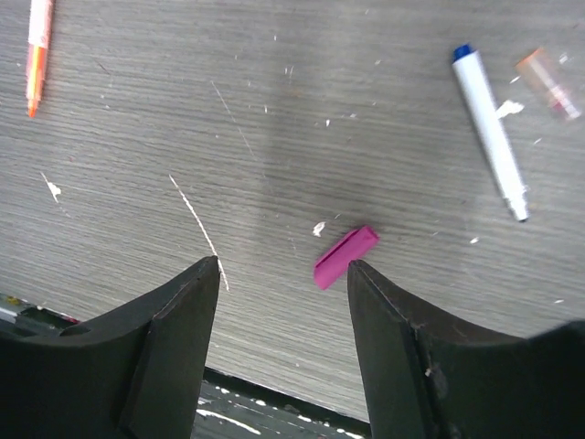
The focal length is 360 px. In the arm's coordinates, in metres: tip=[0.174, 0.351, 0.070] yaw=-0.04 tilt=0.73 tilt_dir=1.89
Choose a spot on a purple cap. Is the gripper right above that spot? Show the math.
Purple cap: pixel (358, 241)
Where the gripper would land: (314, 236)
Error right in the picture ~ 0.026 m
Error up in the picture ~ 0.000 m
Picture right, in the arm's axes = (cos(yaw), sin(yaw)) = (cos(-0.04), sin(-0.04)) = (0.999, -0.040)
Picture up, in the arm's axes = (-sin(yaw), cos(yaw)) = (0.040, 0.999)
Move = error right * picture right + error up * picture up = 0.026 * (0.999, -0.040) + 0.000 * (0.040, 0.999) = (0.026, -0.001) m
Goal = tip + move = (0.174, 0.351) + (0.026, -0.001) = (0.200, 0.350) m
Distance to move = sqrt(0.026**2 + (-0.001)**2) = 0.026 m
Lined up (within 0.02 m)? 0.026 >= 0.02, so no
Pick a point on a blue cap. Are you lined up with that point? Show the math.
Blue cap: pixel (466, 49)
Where the gripper would land: (314, 236)
Error right in the picture ~ 0.069 m
Error up in the picture ~ 0.091 m
Picture right, in the arm's axes = (cos(yaw), sin(yaw)) = (cos(-0.04), sin(-0.04)) = (0.999, -0.040)
Picture up, in the arm's axes = (-sin(yaw), cos(yaw)) = (0.040, 0.999)
Move = error right * picture right + error up * picture up = 0.069 * (0.999, -0.040) + 0.091 * (0.040, 0.999) = (0.073, 0.088) m
Goal = tip + move = (0.174, 0.351) + (0.073, 0.088) = (0.247, 0.439) m
Distance to move = sqrt(0.073**2 + 0.088**2) = 0.114 m
Lined up (within 0.02 m)? 0.114 >= 0.02, so no
